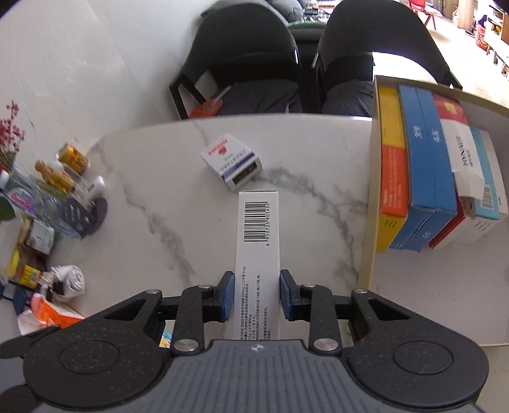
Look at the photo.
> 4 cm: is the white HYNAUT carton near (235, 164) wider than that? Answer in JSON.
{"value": true}
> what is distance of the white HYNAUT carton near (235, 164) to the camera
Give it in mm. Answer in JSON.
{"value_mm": 332}
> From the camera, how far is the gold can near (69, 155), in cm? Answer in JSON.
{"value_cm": 45}
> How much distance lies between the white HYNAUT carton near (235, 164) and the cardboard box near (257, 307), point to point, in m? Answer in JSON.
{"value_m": 0.25}
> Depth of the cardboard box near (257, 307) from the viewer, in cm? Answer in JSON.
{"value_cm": 12}
